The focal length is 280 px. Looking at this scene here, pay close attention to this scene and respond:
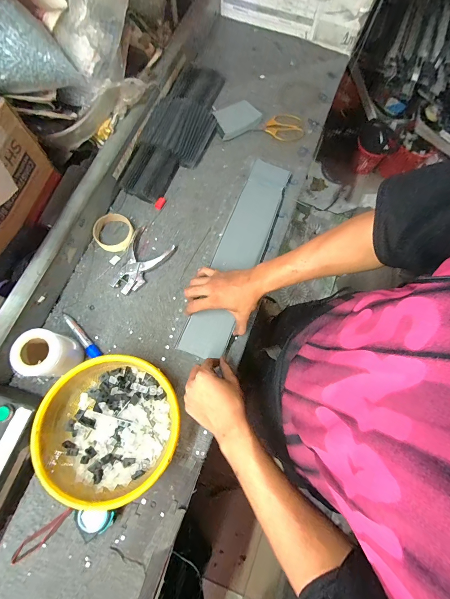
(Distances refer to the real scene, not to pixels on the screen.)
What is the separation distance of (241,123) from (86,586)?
1022 millimetres

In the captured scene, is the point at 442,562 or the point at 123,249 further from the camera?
the point at 123,249

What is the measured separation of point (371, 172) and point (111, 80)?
5.277 feet

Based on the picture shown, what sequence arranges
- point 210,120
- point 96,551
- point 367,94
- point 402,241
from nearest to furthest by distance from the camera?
1. point 402,241
2. point 96,551
3. point 210,120
4. point 367,94

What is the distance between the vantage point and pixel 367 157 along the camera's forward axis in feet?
5.324

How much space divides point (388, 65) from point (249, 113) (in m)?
1.236

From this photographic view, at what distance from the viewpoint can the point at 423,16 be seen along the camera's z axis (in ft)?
3.926

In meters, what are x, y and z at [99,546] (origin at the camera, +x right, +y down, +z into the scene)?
(-0.215, 0.423, 0.475)

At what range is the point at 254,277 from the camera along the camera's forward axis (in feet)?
1.692

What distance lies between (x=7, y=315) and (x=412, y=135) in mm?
2006

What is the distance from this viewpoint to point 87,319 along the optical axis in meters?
0.588

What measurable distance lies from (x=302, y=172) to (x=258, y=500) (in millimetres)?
710

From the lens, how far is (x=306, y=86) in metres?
0.791

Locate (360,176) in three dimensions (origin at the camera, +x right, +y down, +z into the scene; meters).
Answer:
(0.829, -0.752, 1.699)

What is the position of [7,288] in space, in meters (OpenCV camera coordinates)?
(-0.445, -0.023, 0.568)

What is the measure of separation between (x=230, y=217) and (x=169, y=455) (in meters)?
0.522

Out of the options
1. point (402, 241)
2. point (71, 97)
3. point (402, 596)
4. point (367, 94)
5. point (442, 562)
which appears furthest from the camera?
point (367, 94)

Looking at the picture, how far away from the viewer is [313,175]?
1.747 metres

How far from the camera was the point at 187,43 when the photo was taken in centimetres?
75.9

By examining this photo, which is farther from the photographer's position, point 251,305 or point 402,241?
point 251,305

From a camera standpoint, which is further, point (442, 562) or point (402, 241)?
point (402, 241)

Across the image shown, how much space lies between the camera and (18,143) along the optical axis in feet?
1.631

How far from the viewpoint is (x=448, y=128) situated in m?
1.446
